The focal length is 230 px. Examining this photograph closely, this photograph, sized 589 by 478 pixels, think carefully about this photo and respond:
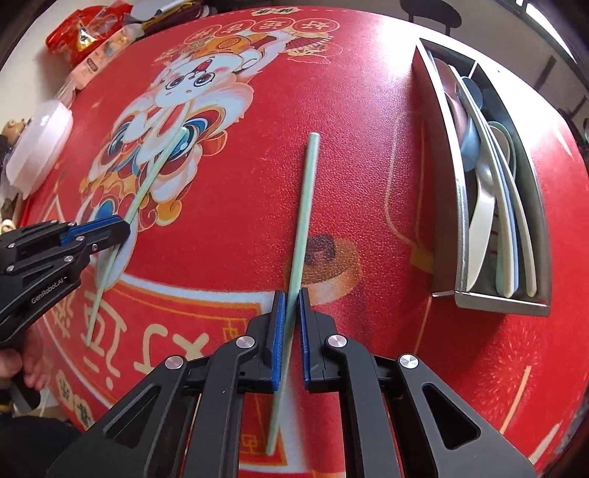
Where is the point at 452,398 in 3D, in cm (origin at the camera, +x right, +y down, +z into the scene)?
(5.0, 4.8, 4.4)

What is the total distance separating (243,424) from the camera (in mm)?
110

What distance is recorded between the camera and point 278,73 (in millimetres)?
187

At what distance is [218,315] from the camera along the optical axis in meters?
0.13

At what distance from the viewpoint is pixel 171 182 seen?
0.16m

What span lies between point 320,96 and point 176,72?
22.6 cm

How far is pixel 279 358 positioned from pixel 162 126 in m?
0.24

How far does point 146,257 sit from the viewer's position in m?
0.15

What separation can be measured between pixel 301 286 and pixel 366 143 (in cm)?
11.3

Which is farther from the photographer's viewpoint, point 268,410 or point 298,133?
point 298,133

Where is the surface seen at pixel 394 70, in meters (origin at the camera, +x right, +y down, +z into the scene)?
(0.115, -0.191, 0.175)

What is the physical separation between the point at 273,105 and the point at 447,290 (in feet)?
0.63

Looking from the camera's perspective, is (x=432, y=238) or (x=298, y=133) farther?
(x=298, y=133)

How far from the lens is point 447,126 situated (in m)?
0.10

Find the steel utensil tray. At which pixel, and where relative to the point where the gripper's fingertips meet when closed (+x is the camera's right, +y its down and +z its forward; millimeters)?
(444, 206), offset (94, -60, -13)

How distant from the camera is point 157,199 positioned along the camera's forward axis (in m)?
0.16

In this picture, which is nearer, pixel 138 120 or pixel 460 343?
pixel 460 343

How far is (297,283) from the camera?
13.0cm
